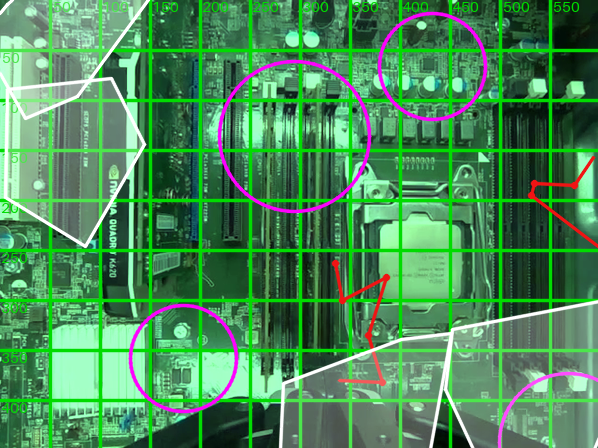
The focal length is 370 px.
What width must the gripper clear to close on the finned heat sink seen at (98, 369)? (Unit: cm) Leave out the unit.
4.3
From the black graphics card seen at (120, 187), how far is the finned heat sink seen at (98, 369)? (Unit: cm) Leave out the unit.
10.5
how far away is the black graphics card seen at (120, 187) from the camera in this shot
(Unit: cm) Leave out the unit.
11.9
